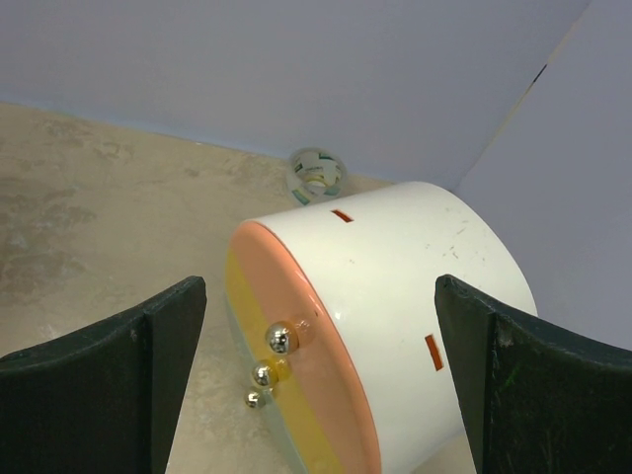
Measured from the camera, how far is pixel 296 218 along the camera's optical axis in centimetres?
28.1

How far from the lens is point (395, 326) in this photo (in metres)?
0.234

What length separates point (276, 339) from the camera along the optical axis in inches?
9.86

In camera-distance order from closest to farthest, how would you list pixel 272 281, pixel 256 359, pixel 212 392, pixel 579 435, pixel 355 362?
pixel 579 435
pixel 355 362
pixel 272 281
pixel 256 359
pixel 212 392

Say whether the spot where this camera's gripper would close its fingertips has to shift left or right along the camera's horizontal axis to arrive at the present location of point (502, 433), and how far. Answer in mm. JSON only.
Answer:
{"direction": "right", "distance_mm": 46}

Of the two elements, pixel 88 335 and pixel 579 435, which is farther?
pixel 88 335

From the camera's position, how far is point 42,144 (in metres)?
0.561

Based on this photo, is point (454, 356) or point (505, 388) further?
point (454, 356)

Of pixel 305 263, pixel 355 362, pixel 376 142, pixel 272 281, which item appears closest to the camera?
pixel 355 362

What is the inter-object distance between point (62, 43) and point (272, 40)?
292mm

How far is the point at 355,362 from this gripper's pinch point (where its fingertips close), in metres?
0.085

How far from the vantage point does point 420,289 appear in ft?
0.828

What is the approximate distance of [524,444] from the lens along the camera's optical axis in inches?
3.35

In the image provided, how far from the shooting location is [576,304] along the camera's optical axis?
40.7cm

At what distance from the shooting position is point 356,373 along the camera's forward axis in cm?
21.4

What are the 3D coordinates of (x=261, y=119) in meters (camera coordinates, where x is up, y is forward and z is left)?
(0.195, 0.617, 0.098)

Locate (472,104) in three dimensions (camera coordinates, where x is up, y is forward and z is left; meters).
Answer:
(0.209, 0.582, -0.227)

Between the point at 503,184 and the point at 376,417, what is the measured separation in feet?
1.547

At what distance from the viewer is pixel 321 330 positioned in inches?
8.84

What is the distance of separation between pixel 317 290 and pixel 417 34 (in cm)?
42.9

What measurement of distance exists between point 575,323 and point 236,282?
350 mm

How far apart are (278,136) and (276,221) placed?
15.76 inches

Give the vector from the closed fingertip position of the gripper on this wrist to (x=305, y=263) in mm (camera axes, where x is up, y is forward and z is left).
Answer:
(3, 91, 9)

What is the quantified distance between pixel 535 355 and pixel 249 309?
0.272 metres

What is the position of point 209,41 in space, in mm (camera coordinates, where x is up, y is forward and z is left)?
(272, 523, 153)

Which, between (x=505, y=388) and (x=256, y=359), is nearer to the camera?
(x=505, y=388)

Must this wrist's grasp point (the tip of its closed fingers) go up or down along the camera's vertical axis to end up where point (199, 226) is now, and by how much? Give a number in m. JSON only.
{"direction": "up", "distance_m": 0.038}
